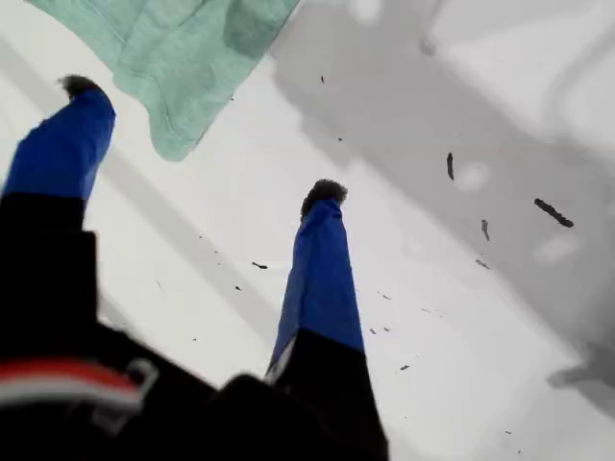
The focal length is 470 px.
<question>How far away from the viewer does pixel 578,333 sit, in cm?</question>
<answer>19.0 centimeters, roughly.</answer>
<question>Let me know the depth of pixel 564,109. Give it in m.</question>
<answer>Depth: 0.153 meters.</answer>
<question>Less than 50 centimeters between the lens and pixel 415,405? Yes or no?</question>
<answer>yes</answer>
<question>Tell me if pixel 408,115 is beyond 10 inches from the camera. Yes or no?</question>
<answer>no</answer>
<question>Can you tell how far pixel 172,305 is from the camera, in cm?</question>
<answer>Approximately 36.4 centimeters.</answer>
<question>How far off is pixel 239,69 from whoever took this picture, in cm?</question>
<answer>Pixel 239,69 sits about 21.1 centimeters away.</answer>
